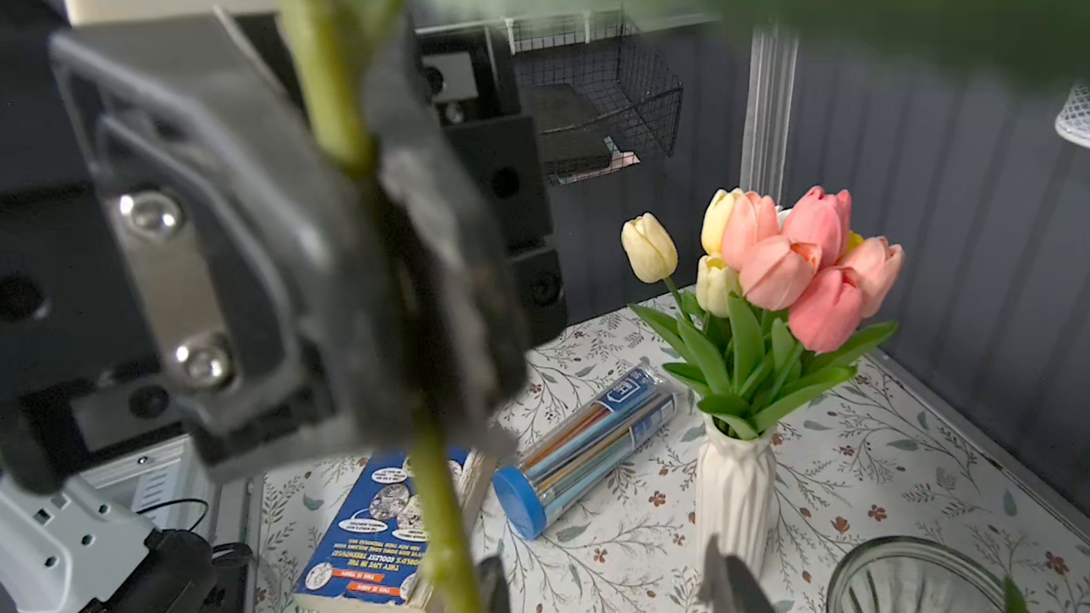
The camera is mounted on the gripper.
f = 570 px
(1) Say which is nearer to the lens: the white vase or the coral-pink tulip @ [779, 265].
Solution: coral-pink tulip
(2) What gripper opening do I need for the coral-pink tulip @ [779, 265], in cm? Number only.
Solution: 3.4
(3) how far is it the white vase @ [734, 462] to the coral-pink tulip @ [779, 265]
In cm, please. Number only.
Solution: 17.9
